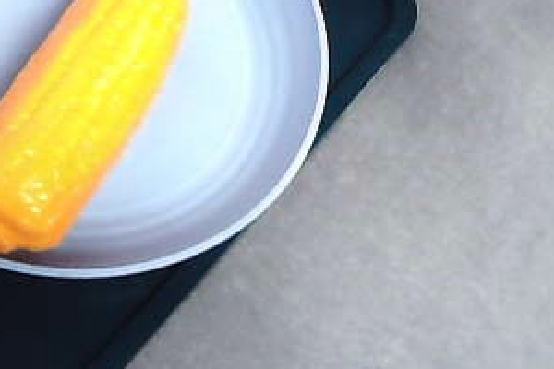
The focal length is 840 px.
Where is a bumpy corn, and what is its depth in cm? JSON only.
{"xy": [67, 119], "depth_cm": 29.9}
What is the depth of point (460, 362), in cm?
37.9
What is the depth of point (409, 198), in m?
0.396
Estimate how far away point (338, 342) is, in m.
0.361
